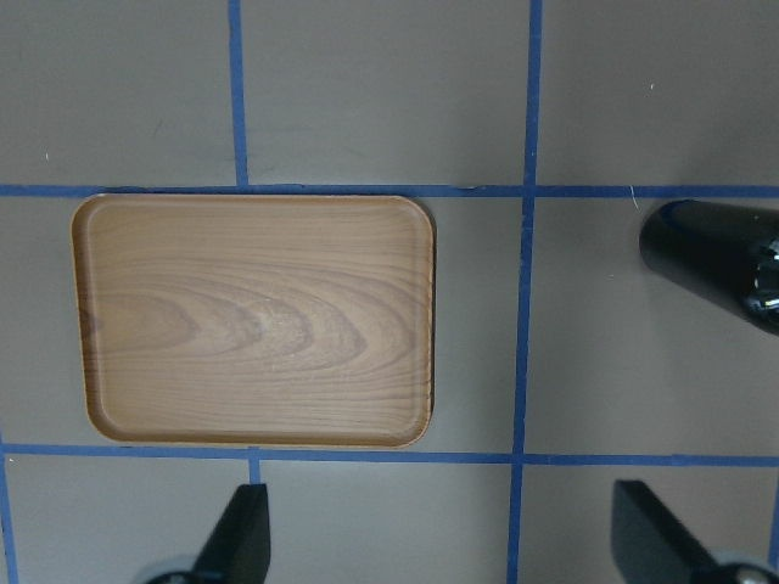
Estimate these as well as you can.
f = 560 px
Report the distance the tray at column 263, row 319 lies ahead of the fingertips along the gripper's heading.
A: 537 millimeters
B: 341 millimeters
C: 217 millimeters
B
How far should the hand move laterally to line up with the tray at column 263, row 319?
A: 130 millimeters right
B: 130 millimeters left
B
